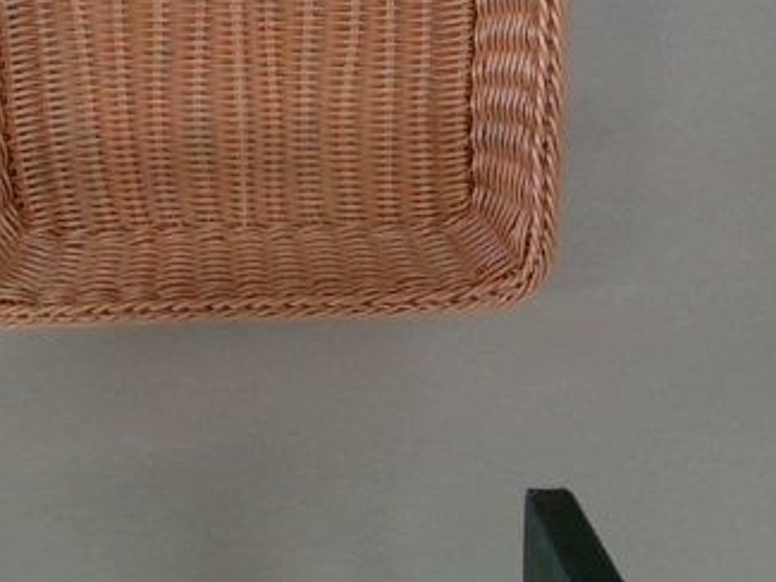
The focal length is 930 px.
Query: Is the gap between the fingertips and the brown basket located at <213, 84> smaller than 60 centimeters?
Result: yes
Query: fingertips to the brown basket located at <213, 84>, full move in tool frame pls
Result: left: 4.8 centimeters / up: 7.3 centimeters / forward: 37.8 centimeters
